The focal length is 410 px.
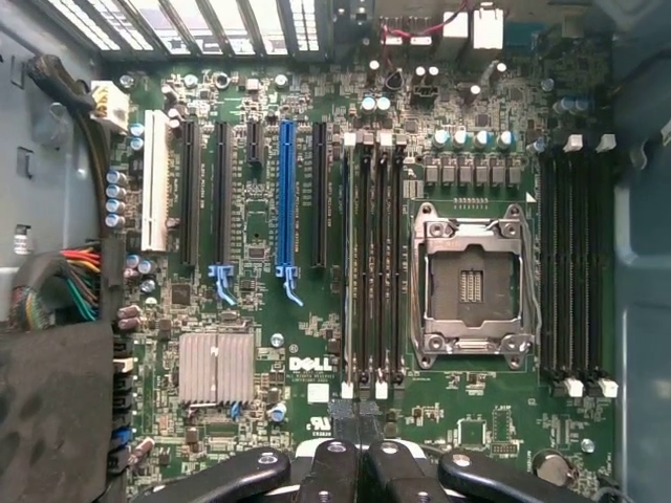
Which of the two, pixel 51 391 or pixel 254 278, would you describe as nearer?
pixel 51 391

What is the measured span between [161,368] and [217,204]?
10.9 cm

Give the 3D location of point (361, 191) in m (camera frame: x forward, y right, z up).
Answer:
(0.261, 0.017, 0.041)

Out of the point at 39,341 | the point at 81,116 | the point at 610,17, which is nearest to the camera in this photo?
the point at 39,341

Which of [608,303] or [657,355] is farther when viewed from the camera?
[608,303]

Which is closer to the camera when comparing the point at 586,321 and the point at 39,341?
the point at 39,341

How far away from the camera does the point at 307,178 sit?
10.36 inches

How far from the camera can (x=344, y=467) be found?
0.088 meters

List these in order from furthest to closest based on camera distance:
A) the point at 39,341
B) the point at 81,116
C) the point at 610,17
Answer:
1. the point at 81,116
2. the point at 610,17
3. the point at 39,341

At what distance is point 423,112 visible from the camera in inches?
10.40

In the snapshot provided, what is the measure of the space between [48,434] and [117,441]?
0.069m

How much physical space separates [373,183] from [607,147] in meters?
0.142

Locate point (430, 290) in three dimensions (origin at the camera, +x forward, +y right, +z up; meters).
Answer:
(0.257, 0.060, -0.021)

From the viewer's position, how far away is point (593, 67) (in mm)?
264

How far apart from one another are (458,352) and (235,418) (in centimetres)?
14.5

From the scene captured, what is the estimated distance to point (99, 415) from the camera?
0.728ft

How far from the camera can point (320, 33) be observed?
0.234 metres

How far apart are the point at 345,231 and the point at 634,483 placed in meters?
0.229

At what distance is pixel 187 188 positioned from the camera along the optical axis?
255 millimetres

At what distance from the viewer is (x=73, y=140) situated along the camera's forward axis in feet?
0.794

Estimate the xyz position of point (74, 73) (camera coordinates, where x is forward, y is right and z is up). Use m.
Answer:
(0.241, -0.153, 0.108)

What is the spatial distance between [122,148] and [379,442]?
9.77 inches

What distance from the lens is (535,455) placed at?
25.7 cm
